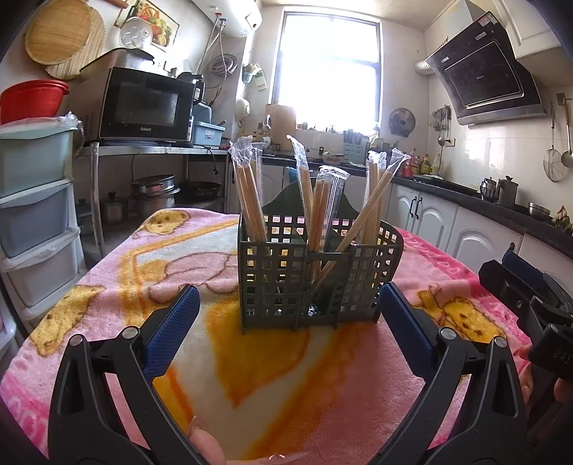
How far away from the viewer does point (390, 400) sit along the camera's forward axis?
0.446 ft

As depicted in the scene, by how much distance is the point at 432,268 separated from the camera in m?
0.414

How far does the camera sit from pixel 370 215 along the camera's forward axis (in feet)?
0.865

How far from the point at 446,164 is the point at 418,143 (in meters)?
0.437

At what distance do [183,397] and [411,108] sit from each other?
2513 mm

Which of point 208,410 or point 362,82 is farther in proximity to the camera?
point 362,82

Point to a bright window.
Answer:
(330, 72)

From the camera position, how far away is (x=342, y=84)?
1893 mm

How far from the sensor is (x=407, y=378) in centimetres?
15.7

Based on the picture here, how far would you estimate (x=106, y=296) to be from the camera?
0.683 feet

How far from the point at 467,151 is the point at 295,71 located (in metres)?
1.829

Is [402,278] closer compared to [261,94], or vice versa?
[402,278]

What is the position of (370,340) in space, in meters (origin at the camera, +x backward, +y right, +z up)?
(-0.217, 0.097, -0.129)

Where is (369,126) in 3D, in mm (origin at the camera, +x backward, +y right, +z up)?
(-1965, 844, 1040)

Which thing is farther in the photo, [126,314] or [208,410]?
[126,314]

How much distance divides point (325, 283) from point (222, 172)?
60.38 inches

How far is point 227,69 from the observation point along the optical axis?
1471mm

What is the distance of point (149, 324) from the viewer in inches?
2.67

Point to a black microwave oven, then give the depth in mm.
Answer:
[143, 106], 572 mm
